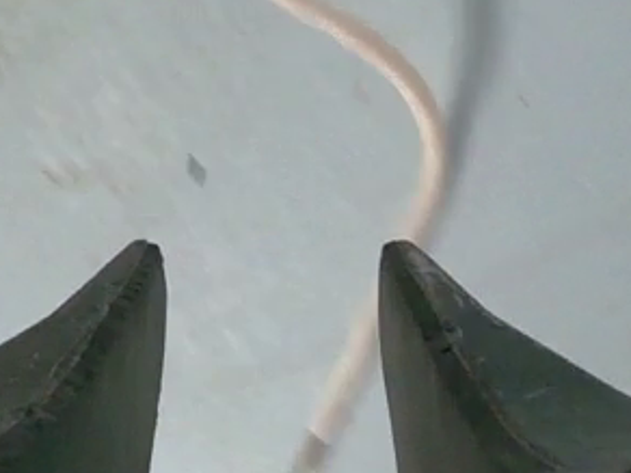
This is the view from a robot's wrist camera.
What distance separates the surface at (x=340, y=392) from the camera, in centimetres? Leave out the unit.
25.6

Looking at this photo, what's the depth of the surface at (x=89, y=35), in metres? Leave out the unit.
0.238

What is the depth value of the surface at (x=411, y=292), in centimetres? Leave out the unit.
11.7

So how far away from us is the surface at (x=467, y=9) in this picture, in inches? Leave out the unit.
7.9

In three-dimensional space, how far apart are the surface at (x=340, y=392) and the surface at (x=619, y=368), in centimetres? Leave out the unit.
7.3

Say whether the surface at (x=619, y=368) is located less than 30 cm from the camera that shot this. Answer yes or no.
yes

